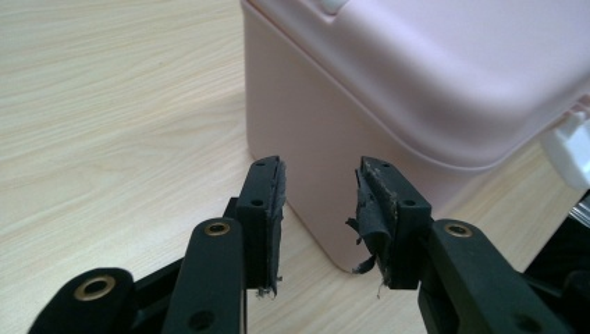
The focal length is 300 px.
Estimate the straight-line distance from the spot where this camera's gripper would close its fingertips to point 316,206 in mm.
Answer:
79

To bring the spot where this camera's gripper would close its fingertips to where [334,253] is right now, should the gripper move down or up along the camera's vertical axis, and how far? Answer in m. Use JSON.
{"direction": "down", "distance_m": 0.049}

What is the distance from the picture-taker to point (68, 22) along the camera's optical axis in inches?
13.48

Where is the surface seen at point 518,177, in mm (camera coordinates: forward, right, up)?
(275, 205, -9)

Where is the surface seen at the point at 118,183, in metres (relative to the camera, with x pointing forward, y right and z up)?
(0.222, -0.130, -0.012)

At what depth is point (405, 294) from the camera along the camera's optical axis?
0.197 metres

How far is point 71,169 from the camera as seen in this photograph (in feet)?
0.738

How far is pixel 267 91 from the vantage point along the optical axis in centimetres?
18.0

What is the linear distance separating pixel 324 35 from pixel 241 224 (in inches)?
3.35

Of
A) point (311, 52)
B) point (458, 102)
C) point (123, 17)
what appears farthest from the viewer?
point (123, 17)

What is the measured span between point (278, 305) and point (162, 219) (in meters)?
0.098

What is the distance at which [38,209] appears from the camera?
20.2 cm

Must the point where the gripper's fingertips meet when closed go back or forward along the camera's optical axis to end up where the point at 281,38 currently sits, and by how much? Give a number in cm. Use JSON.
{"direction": "forward", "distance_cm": 2.7}

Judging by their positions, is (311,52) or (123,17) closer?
(311,52)

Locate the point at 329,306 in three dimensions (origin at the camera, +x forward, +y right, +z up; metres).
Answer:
(0.187, 0.021, -0.087)

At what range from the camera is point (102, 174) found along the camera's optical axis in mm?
225

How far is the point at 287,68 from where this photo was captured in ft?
0.501

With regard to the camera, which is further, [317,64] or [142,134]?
[142,134]

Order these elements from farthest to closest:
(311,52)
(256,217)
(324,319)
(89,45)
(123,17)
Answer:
(123,17)
(89,45)
(324,319)
(311,52)
(256,217)

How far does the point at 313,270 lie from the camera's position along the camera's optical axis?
19.9 centimetres

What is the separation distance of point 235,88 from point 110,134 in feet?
0.395

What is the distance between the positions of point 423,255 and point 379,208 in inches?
0.68

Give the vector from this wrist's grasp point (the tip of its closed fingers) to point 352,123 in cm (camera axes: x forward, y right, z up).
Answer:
(1.7, 1.5, 2.6)

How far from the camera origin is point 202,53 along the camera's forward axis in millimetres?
335

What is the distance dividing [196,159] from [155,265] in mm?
88

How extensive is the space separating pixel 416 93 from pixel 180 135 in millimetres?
208

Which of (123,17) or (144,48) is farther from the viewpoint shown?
(123,17)
